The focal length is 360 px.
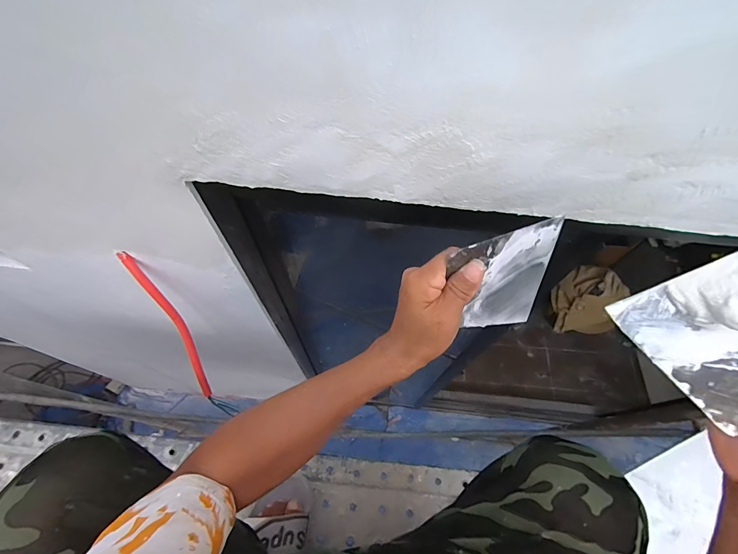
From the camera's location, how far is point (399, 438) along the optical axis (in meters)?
2.248

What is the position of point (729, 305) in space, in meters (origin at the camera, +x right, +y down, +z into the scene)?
(0.173, 0.013, 0.172)

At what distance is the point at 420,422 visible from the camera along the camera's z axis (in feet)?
8.515

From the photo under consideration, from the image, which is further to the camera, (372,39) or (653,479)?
(653,479)

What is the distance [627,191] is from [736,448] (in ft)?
1.013

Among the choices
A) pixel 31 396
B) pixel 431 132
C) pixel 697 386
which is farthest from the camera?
pixel 31 396

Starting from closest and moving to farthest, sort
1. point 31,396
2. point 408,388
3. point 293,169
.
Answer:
point 293,169 < point 31,396 < point 408,388

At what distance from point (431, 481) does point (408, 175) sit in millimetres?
562

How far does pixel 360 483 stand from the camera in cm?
66.6

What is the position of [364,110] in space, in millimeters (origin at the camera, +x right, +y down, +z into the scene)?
(-5, -174, 377)

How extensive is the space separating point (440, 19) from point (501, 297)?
0.257 m

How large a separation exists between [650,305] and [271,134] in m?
0.393

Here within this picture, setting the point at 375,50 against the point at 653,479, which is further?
the point at 653,479

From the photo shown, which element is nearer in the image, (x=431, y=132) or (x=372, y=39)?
(x=372, y=39)

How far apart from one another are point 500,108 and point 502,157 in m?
0.065

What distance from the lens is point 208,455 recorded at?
0.345 m

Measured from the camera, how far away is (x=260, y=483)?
0.356m

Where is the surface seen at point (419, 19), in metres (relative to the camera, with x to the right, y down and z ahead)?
(0.042, -0.214, 0.299)

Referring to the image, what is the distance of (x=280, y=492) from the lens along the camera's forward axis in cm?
64.5

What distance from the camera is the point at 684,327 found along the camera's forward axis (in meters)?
0.197

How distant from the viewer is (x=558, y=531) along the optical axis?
0.290m

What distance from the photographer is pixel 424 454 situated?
2.172m

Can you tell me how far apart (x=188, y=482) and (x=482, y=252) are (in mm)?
327
